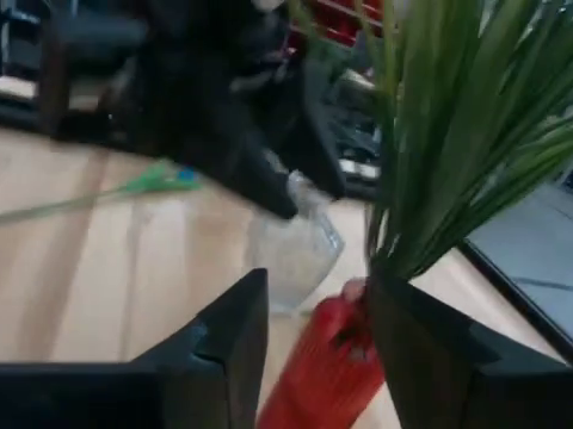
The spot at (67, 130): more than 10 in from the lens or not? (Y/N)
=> N
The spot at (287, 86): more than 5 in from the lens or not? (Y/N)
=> Y
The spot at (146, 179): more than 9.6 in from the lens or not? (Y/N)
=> Y
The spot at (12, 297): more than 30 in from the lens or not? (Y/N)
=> N
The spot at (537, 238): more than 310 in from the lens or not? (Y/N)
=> N
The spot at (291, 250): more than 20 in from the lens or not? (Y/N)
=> N
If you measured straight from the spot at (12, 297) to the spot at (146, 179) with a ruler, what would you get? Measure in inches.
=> about 8.4 in
